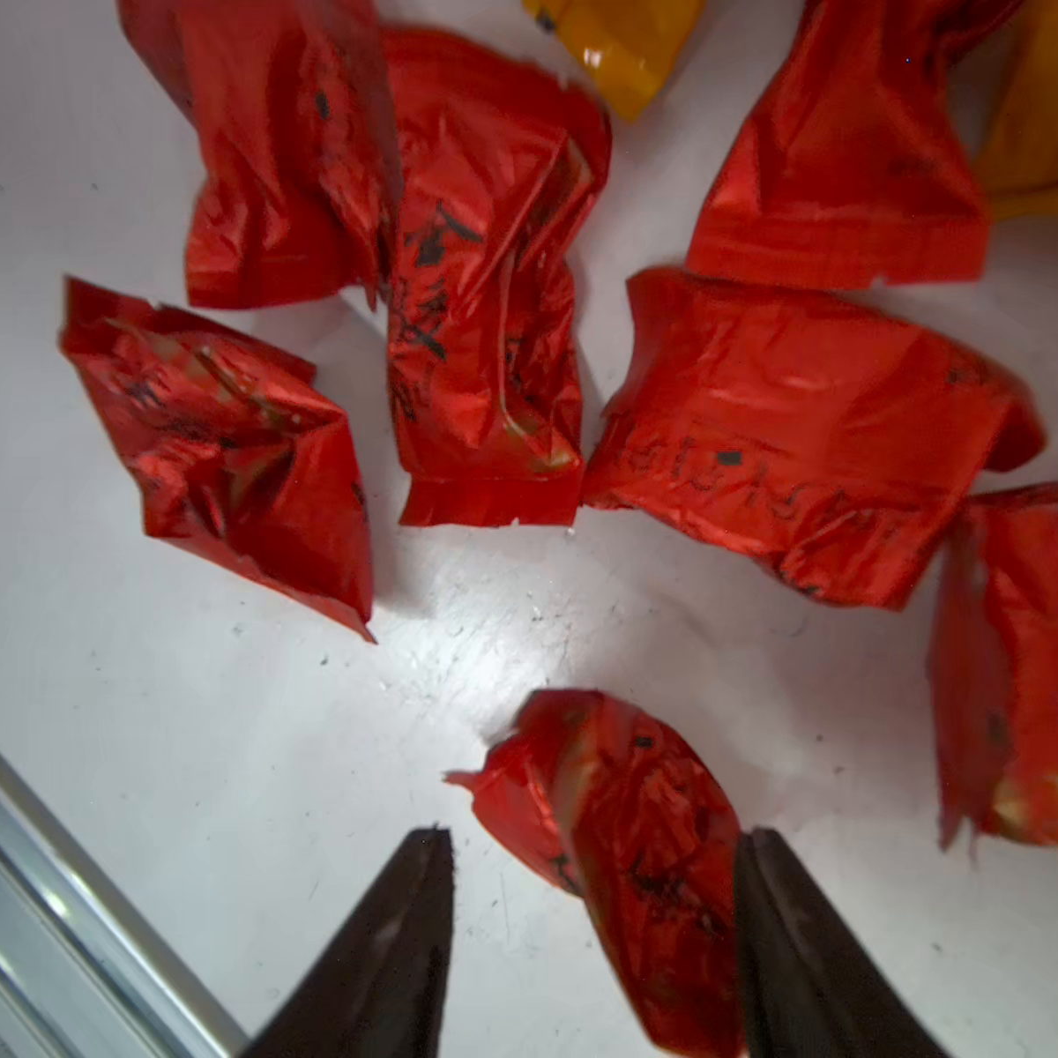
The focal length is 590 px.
Do you know how wide the red tea bag near <501, 137> is?

Around 4 cm across.

What's the camera's distance to the red tea bag near <501, 137>?

About 12 cm.

